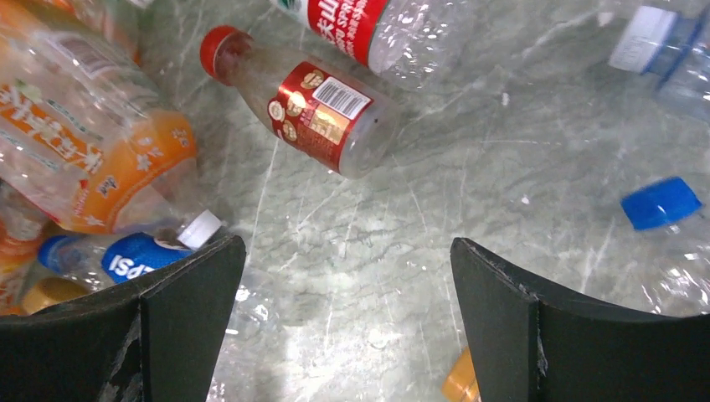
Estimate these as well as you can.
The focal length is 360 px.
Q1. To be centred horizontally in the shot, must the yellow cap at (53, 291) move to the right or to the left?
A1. right

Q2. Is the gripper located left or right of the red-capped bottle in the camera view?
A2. right

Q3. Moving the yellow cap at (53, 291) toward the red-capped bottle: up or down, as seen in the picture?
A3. up

